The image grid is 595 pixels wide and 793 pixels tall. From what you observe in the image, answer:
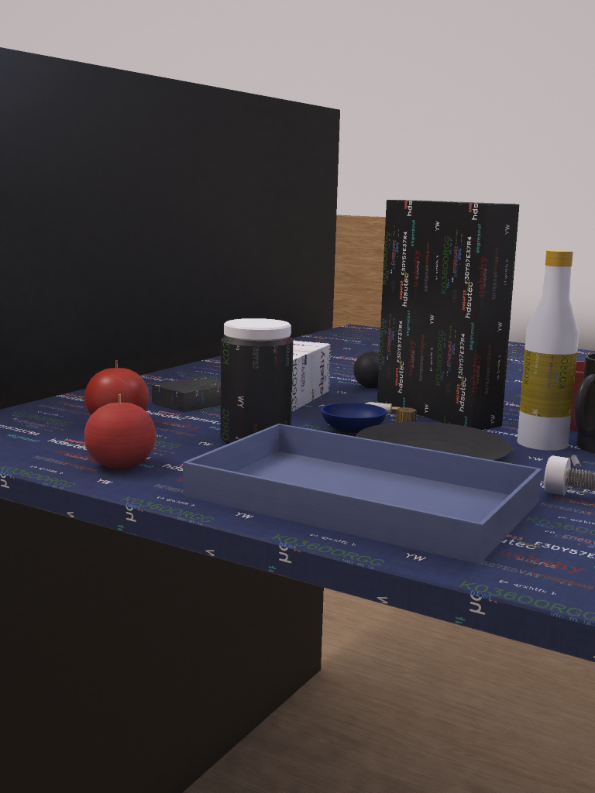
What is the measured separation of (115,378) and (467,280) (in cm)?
44.6

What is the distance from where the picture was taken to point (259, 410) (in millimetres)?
1019

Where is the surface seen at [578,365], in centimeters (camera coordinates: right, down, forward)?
(37.7, -4.1, 121.0)

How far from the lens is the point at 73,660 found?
4.773ft

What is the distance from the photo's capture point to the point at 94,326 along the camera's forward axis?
1.391 metres

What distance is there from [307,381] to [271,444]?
0.265 metres

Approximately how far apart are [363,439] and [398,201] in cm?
39.4

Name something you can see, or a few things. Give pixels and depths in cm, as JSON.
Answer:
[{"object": "gear", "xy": [406, 414], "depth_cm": 114.2}, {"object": "bottle", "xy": [550, 361], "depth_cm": 104.0}]

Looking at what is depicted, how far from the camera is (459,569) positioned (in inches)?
28.37

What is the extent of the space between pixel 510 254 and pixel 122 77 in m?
0.664

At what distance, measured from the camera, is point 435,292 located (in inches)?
45.77

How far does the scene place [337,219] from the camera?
426.3cm

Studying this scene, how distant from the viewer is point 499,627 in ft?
2.209

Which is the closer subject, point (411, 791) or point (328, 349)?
point (328, 349)

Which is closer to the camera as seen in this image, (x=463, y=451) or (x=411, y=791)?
(x=463, y=451)

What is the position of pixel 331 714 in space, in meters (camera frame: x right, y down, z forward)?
(0.079, 0.728, 2.064)

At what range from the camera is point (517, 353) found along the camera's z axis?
1706mm

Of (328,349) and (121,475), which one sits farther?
(328,349)
